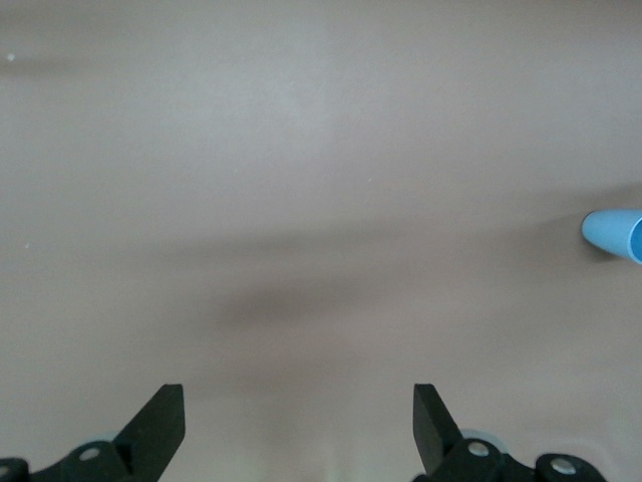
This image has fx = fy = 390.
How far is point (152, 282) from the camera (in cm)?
58.2
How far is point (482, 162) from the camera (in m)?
0.594
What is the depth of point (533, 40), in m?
0.557
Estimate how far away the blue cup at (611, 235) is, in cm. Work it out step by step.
Actual size ~ 6.8 cm
Edge pixels: (611, 210), (611, 253)
Size in pixels = 253 - 210 = 43 px
Depth = focal length * actual size / size in pixels = 390 * 6.8 / 43 = 61.7 cm
